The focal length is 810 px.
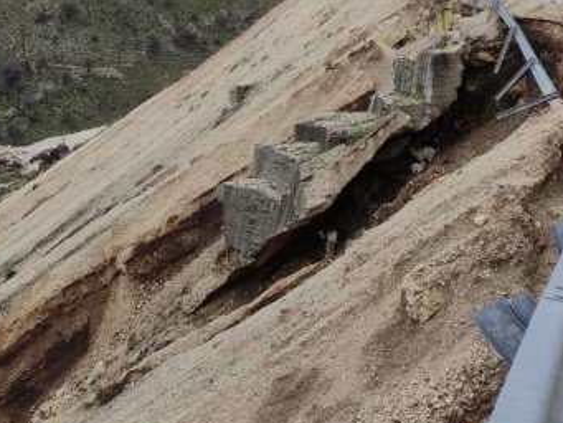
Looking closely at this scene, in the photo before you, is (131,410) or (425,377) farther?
(131,410)

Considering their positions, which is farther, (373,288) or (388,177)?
(388,177)

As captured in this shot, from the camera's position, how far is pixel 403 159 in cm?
1547

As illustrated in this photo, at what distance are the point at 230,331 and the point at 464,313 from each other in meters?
4.17

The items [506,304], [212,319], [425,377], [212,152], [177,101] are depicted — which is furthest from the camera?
[177,101]

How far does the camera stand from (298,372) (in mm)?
9893

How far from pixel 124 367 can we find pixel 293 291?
3595 mm

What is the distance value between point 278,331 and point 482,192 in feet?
10.6

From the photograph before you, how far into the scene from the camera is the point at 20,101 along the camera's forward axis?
72029mm

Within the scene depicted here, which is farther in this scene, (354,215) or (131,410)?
(354,215)

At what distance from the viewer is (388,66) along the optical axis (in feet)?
64.9

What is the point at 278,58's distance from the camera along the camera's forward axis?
2792 centimetres

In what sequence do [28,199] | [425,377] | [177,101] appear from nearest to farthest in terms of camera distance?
[425,377], [28,199], [177,101]

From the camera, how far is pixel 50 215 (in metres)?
23.2

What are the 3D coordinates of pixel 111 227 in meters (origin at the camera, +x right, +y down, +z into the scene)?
(-3.75, 0.35, 17.50)

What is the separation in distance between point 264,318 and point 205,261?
4.08 metres

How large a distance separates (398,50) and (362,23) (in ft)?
15.8

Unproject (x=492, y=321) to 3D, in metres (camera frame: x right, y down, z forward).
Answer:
(0.91, 0.48, 3.83)

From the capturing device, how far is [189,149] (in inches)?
868

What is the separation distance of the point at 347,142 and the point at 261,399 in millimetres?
6338

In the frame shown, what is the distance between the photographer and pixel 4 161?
6118 centimetres

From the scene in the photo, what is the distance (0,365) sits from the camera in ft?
50.5

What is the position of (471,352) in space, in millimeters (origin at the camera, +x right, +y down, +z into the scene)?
(1879, 1427, 8827)
